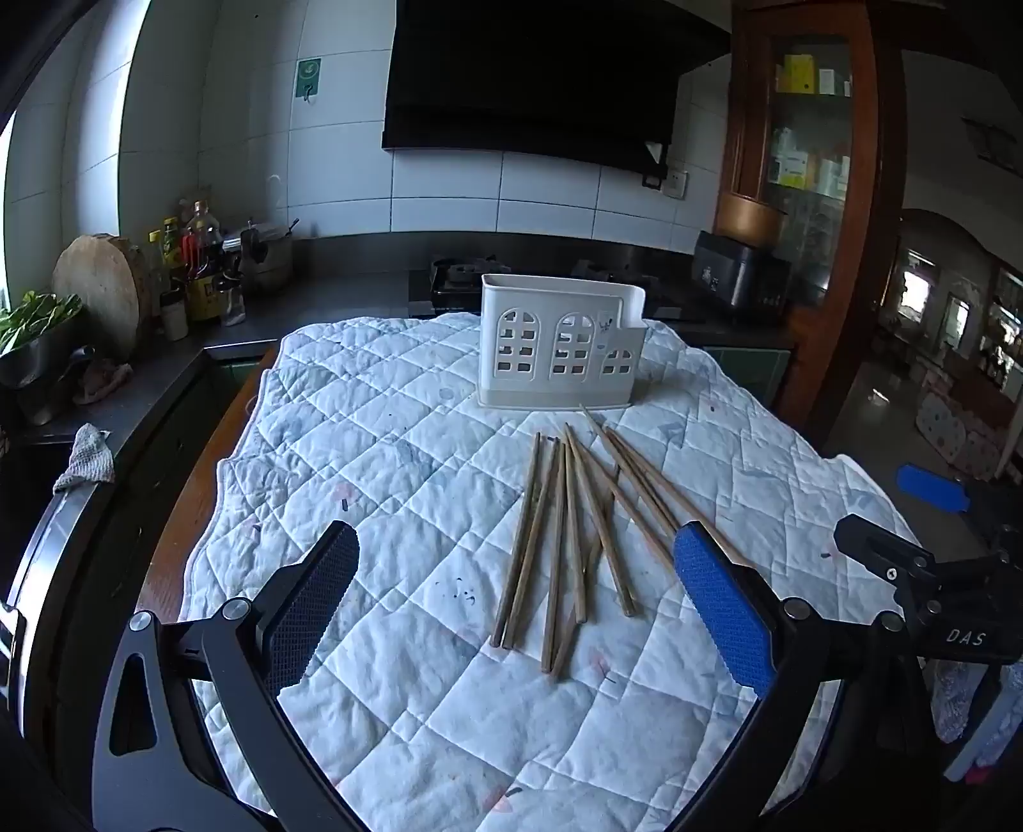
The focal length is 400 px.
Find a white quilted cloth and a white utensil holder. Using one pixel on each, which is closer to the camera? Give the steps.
White quilted cloth: pixel (435, 729), depth: about 16.8 cm
White utensil holder: pixel (559, 342), depth: about 42.2 cm
Depths: 16.8 < 42.2
Closer: white quilted cloth
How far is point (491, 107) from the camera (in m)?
0.848
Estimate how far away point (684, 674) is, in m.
0.201
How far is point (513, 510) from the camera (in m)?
0.327
